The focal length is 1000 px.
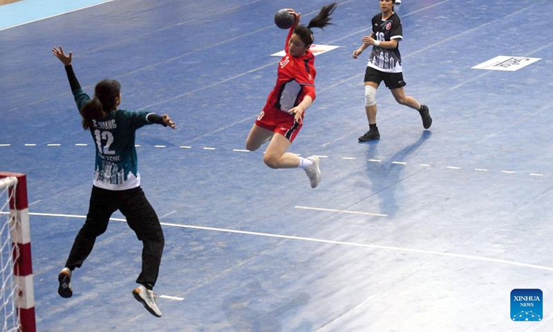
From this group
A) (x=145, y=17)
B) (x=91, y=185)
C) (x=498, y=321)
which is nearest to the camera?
(x=498, y=321)

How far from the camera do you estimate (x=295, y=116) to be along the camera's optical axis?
9930mm

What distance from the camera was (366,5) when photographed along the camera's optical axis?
77.0ft

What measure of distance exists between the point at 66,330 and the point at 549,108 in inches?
339

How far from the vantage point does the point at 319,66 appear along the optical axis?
18172mm

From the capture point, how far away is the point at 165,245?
35.3 ft

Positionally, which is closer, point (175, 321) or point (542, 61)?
point (175, 321)

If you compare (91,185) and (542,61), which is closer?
(91,185)

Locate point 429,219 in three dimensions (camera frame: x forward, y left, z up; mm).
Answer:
(11039, -1687, -590)

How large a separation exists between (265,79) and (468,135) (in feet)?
15.7

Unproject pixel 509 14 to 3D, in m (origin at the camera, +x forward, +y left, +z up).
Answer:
(21.11, -4.90, 3.18)

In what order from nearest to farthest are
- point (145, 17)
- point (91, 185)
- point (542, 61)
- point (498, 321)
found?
point (498, 321), point (91, 185), point (542, 61), point (145, 17)

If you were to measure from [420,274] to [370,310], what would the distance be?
900 millimetres

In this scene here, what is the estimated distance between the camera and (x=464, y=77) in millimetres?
16766

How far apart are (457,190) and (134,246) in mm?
3877

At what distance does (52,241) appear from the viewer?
11.1 meters

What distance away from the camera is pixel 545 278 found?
30.6 feet

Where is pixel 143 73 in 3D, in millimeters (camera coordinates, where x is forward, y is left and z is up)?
(18500, 2456, 1704)

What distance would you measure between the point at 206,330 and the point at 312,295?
1.15 meters

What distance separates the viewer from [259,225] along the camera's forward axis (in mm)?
11195

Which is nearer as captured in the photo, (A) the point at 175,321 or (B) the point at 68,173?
(A) the point at 175,321

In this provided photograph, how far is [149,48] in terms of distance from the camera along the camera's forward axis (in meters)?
20.5

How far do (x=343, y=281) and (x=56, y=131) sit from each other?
7368mm
